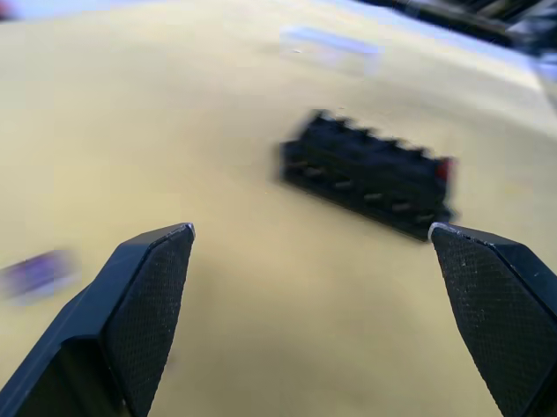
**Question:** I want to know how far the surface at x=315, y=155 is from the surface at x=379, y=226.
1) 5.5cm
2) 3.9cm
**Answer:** 1) 5.5cm

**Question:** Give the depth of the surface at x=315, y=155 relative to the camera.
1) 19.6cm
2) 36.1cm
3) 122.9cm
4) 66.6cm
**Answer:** 1) 19.6cm

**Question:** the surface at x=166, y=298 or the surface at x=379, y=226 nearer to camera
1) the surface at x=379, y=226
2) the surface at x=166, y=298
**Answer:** 2) the surface at x=166, y=298

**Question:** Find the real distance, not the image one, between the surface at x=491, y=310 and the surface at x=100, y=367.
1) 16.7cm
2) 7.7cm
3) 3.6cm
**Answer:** 2) 7.7cm

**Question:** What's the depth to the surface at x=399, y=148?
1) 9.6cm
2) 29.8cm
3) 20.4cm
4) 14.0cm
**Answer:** 3) 20.4cm

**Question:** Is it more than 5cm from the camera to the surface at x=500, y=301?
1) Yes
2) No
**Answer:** 1) Yes

